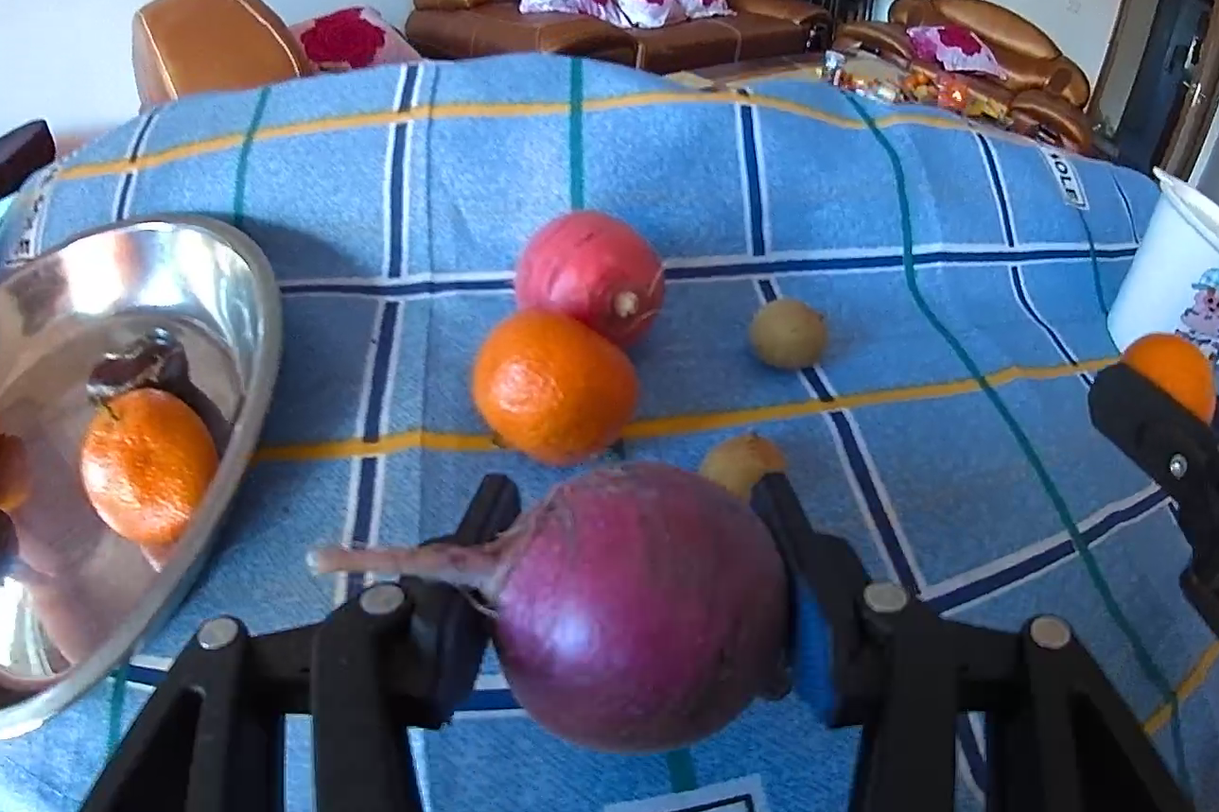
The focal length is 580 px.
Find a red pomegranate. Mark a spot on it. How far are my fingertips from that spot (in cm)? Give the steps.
Where the fingertips would meet: pixel (633, 492), depth ~ 13.1 cm
Red pomegranate: pixel (590, 273), depth ~ 17.7 cm
Forward = object depth - fingertip depth = 17.7 - 13.1 = 4.6 cm
Right of the fingertips ~ -1.3 cm
Down from the fingertips ~ -5.6 cm
Straight-line distance = sqrt(forward**2 + right**2 + down**2) = sqrt(4.6**2 + (-1.3)**2 + (-5.6)**2) = 7.4 cm
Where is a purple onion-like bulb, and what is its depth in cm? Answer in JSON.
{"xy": [642, 604], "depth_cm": 7.3}
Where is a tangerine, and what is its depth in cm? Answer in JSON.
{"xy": [148, 462], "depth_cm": 11.4}
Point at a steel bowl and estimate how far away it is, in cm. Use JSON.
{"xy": [250, 302], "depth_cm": 16.6}
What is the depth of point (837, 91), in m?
0.288
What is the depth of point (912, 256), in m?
0.257
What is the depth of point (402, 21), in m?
2.072
